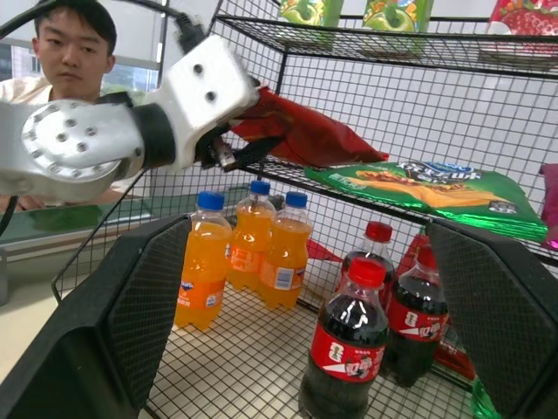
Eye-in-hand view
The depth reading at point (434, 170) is 334 millimeters.
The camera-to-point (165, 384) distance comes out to 321 millimeters.
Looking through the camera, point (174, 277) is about 88 millimeters away.
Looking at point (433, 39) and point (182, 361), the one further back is point (182, 361).
